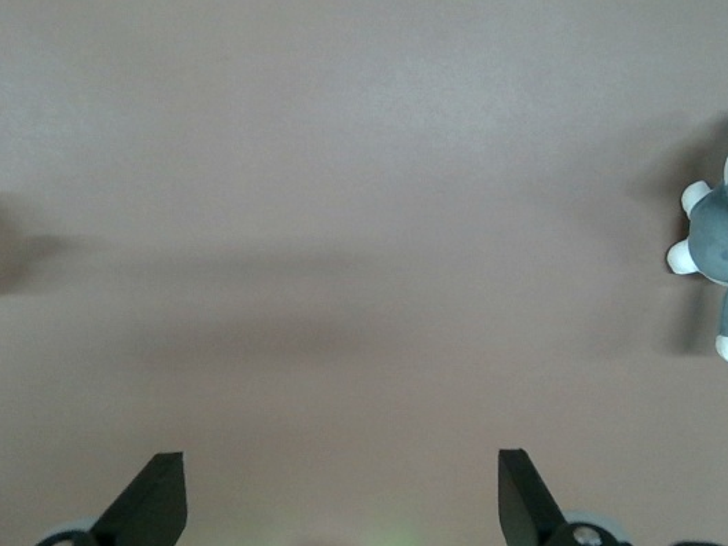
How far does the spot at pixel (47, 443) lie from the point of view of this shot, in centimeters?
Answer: 69.5 centimeters
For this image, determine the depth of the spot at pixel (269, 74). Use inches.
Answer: 23.7 inches
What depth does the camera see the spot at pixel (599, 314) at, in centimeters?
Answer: 65.1 centimeters
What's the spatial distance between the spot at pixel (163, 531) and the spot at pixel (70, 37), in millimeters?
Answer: 630 millimeters
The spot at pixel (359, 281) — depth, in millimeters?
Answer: 648 millimeters
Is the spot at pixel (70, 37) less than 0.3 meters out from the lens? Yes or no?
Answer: No
